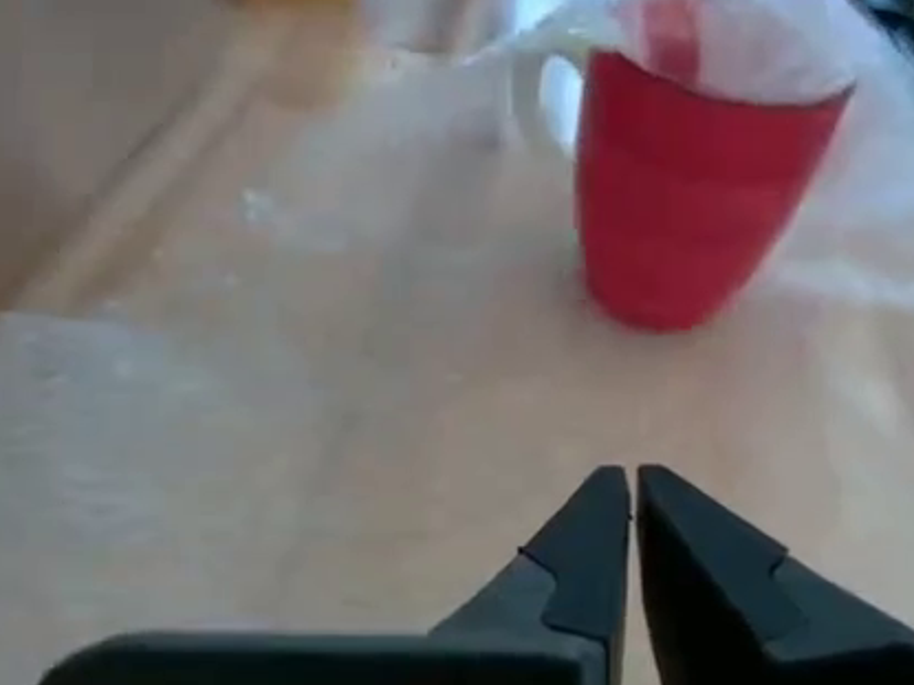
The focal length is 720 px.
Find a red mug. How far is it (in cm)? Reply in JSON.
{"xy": [694, 161], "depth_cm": 22.6}
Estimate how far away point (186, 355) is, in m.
0.259
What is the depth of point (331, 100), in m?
0.395
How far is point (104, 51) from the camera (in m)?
0.306
